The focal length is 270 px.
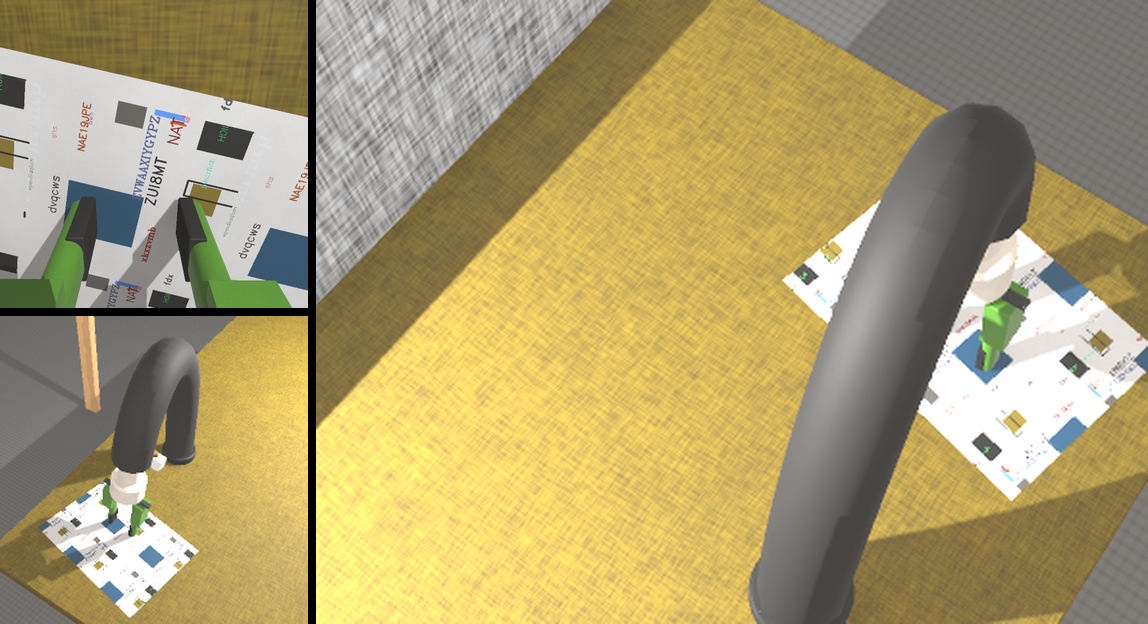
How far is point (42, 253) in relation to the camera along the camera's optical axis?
176 millimetres

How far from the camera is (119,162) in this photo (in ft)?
0.49

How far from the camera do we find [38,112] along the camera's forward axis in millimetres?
141

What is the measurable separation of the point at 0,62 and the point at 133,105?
0.233 feet

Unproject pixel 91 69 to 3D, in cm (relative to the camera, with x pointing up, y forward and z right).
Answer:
(4.2, 13.2, -3.1)

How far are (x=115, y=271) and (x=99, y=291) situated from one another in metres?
0.02

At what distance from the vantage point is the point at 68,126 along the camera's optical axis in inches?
5.62

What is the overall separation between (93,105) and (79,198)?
0.189 ft

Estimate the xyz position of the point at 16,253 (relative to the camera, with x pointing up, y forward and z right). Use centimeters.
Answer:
(-6.8, 17.8, -9.3)

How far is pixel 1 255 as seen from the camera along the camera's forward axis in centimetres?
17.9

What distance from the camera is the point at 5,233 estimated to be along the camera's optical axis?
17.2 cm

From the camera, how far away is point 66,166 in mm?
152

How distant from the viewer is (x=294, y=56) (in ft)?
0.41

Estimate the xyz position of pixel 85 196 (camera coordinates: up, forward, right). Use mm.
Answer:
(-25, 158, -41)

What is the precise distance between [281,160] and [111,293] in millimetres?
140

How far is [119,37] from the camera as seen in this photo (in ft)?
0.41

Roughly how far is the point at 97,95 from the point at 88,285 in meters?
0.13
